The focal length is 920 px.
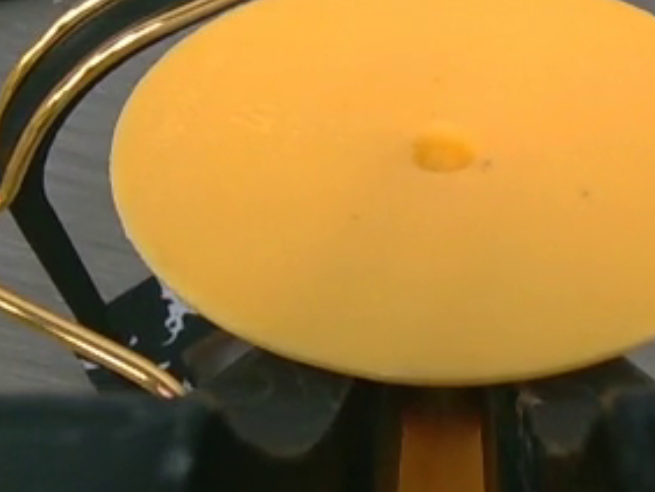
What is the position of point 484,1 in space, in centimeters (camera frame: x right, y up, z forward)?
(2.3, 3.6, 12.9)

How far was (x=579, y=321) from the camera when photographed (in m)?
0.087

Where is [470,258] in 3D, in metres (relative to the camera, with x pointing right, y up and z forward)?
(0.015, -0.001, 0.094)

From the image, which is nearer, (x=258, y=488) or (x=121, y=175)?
(x=258, y=488)

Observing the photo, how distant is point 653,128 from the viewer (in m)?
0.106

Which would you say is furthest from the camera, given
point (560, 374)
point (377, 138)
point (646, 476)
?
point (377, 138)

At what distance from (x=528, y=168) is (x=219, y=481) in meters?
0.067

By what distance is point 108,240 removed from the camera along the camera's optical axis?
0.514 metres

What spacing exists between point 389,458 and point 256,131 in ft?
0.132

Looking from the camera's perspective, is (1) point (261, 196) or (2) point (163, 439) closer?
(2) point (163, 439)

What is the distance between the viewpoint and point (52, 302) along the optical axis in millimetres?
498

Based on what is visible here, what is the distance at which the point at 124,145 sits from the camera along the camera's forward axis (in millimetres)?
107

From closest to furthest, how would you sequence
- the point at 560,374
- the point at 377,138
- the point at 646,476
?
the point at 646,476
the point at 560,374
the point at 377,138

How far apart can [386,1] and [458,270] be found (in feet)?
0.173

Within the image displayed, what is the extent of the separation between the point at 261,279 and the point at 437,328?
0.018m

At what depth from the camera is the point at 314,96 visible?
0.114 m

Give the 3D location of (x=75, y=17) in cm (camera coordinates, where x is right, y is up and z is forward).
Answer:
(-6.0, 5.5, 22.5)

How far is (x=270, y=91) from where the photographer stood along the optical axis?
4.52 inches

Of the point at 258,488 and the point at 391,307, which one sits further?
the point at 391,307

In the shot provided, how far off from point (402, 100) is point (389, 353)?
3.8cm

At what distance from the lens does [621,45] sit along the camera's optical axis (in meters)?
0.120

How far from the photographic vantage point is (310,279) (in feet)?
0.308
